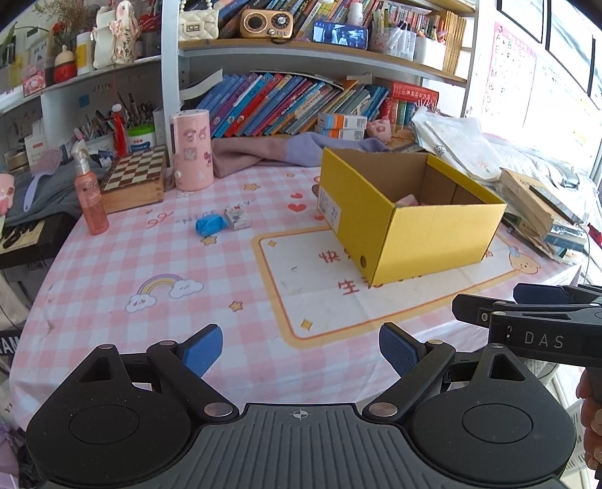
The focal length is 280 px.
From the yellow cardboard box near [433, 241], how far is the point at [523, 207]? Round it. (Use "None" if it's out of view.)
About 0.42 metres apart.
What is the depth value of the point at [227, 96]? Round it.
0.66 metres.
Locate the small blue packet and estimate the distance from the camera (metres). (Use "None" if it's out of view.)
[210, 227], 0.42 metres
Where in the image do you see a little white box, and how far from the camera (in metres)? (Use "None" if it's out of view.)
[237, 219], 0.44 metres
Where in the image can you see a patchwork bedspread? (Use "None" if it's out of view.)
None
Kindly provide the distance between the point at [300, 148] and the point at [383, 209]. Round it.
Approximately 0.44 metres.
